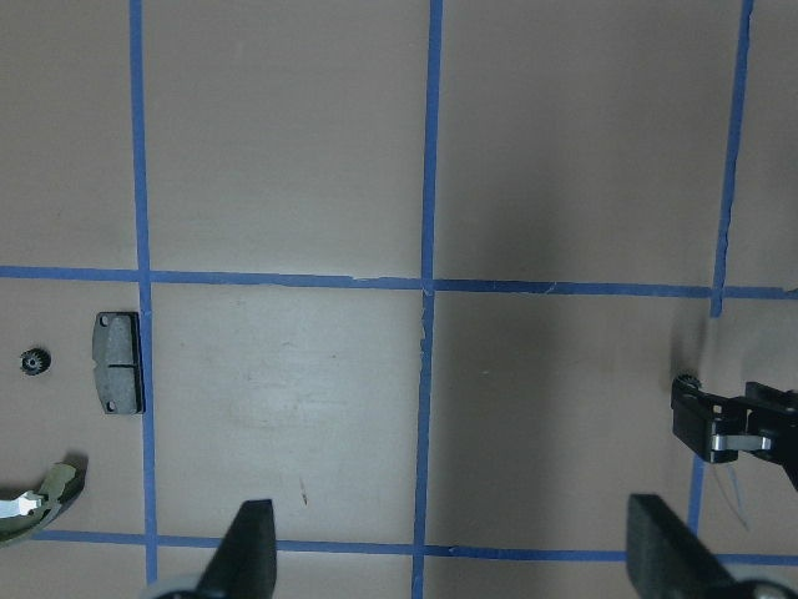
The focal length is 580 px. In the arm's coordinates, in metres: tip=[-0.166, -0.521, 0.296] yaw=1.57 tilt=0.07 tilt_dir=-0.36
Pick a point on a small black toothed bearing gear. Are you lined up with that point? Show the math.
Small black toothed bearing gear: at (34, 361)
Going straight down, the gripper lands at: (427, 309)
Offset right in the picture ≈ -0.317 m
Offset up in the picture ≈ -0.039 m
Picture right, in the arm's axes = (cos(yaw), sin(yaw)) = (cos(1.57), sin(1.57)) = (0.001, 1.000)
Picture up, in the arm's axes = (-sin(yaw), cos(yaw)) = (-1.000, 0.001)
Move = offset right × picture right + offset up × picture up = -0.317 × (0.001, 1.000) + (-0.039) × (-1.000, 0.001) = (0.039, -0.317) m
Goal = tip + move = (-0.166, -0.521) + (0.039, -0.317) = (-0.127, -0.838) m
Length of the move = √(0.039² + (-0.317)²) = 0.319 m
Lined up (within 0.02 m)? 0.319 ≥ 0.02, so no
